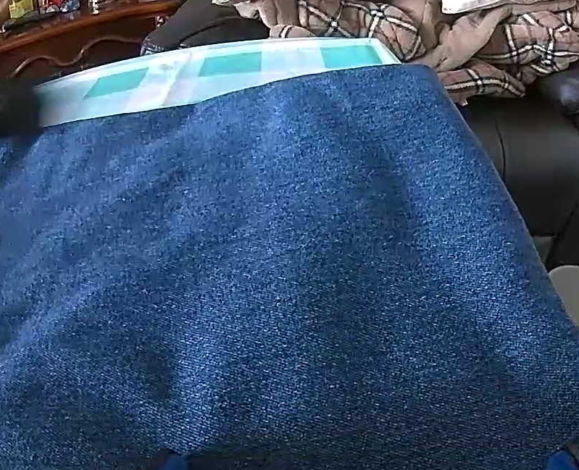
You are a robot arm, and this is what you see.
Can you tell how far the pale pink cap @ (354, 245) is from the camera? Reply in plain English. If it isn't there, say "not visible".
not visible
Find a cluttered wooden side table and give the pixel. If it isn't there, say "not visible".
(77, 24)
Could you estimate how far the spot at pixel (388, 216) is from the camera? Reply in plain English.
Roughly 14.8 cm.
Is the spot at pixel (4, 355) more remote from the camera than the spot at pixel (6, 163)?
no
Where in the image can you see the folded blue denim pants? If it isn't there, say "not visible".
(222, 329)
